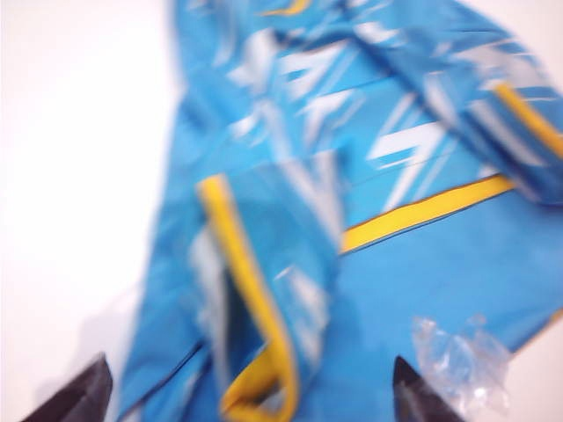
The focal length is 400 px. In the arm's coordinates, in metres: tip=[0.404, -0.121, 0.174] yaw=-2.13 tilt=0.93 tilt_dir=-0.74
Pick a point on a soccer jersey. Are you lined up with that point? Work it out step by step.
Soccer jersey: pixel (422, 263)
Spot straight below the gripper: (210, 376)
Offset right in the picture: about 0.143 m
Offset up in the picture: about 0.079 m
Picture right, in the arm's axes = (cos(yaw), sin(yaw)) = (cos(-2.13), sin(-2.13)) = (-0.531, -0.848)
Picture up, in the arm's axes = (-sin(yaw), cos(yaw)) = (0.848, -0.531)
Move = offset right * picture right + offset up * picture up = 0.143 * (-0.531, -0.848) + 0.079 * (0.848, -0.531) = (-0.009, -0.163) m
New position = tip + move = (0.404, -0.121) + (-0.009, -0.163) = (0.395, -0.284) m
Length of the move = sqrt((-0.009)^2 + (-0.163)^2) = 0.163 m
Lined up (within 0.02 m)? 0.163 >= 0.02, so no
